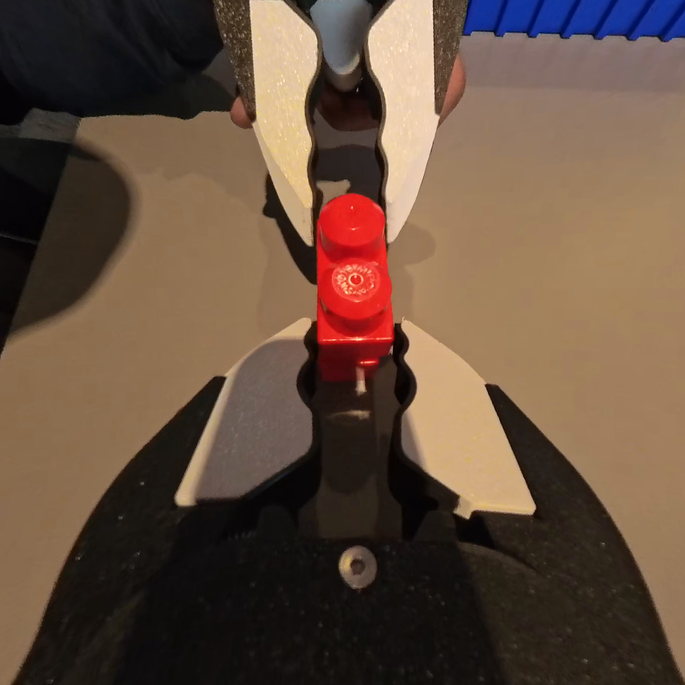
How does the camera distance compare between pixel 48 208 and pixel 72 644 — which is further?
pixel 48 208

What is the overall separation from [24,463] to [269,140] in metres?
0.22

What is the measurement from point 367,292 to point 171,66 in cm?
26.7

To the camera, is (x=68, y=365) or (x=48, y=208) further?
(x=48, y=208)

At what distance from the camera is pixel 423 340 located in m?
0.11

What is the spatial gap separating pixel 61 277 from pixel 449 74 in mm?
266

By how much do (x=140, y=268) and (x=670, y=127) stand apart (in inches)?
17.47

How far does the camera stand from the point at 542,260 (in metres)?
0.22

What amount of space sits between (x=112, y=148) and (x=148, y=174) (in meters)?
0.04

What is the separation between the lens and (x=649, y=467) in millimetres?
177

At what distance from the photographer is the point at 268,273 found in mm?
226

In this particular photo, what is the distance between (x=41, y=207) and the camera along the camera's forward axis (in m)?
0.28

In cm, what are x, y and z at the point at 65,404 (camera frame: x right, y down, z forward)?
(-16.6, 3.7, 20.0)

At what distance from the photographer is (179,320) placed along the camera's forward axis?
0.710ft

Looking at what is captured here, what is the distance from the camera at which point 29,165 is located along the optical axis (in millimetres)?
346

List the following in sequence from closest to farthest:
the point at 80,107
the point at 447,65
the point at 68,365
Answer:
the point at 447,65, the point at 68,365, the point at 80,107

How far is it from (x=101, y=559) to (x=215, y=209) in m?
0.24

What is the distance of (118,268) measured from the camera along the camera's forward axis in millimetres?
231

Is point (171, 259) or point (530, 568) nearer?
point (530, 568)

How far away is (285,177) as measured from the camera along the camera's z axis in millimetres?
144

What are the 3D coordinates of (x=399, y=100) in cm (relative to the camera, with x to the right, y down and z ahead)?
(2.5, -10.2, 13.4)

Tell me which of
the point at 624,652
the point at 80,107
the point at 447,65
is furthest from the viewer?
the point at 80,107

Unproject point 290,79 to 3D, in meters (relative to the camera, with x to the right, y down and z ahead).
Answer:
(-0.021, -0.109, 0.132)
